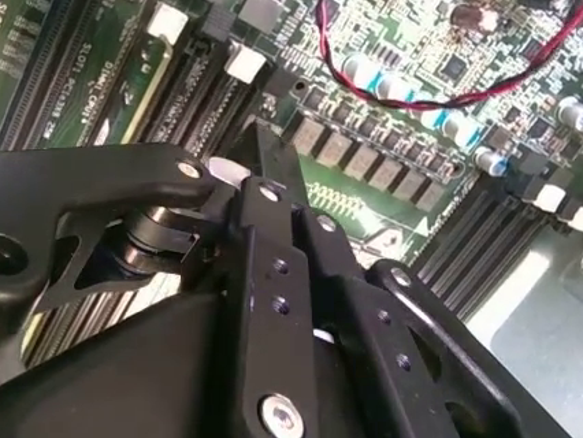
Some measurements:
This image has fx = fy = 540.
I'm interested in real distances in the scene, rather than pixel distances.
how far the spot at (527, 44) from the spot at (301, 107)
roughly 7.2 cm
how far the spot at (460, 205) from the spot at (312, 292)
roughly 10.6 cm
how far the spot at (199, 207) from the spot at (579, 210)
roughly 14.0 cm
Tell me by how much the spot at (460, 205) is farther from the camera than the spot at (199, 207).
roughly 8.7 cm
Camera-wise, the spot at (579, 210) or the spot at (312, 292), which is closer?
the spot at (312, 292)
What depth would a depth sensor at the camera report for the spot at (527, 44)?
roughly 16.5 cm
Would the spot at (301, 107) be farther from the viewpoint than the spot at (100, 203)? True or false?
true
